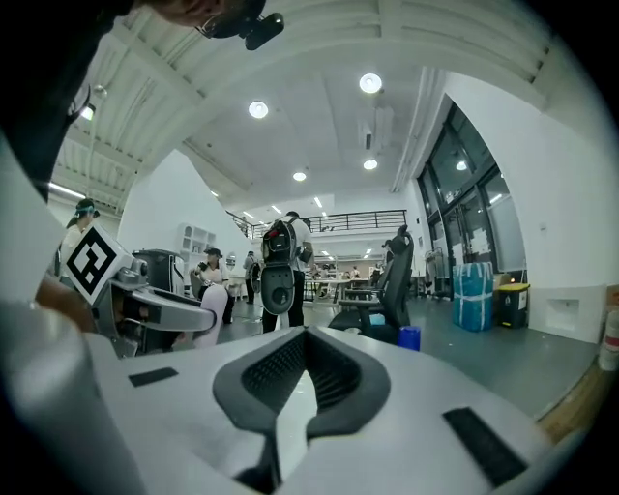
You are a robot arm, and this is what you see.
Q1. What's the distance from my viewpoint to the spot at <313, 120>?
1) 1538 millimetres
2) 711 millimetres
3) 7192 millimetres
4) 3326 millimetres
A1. 4

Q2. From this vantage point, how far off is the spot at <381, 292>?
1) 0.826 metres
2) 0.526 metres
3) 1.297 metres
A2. 3

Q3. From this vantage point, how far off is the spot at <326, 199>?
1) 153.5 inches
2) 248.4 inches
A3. 2

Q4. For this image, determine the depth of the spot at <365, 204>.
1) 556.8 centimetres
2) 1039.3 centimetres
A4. 1

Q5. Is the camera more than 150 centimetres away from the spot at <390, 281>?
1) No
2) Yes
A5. 1

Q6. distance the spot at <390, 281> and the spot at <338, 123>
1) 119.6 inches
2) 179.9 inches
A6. 2

